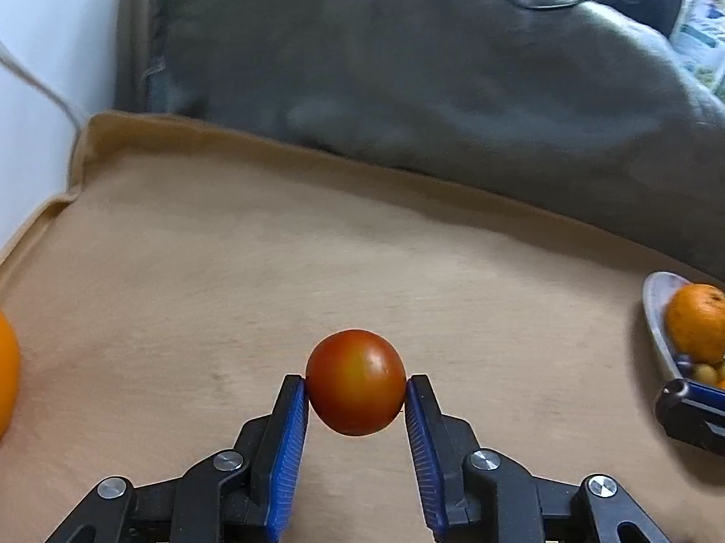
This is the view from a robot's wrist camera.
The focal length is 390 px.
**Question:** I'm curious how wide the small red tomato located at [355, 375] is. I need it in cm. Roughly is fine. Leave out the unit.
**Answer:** 3

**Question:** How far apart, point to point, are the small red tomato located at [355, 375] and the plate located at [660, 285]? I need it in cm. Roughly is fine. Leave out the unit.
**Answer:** 31

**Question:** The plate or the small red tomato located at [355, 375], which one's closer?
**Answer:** small red tomato

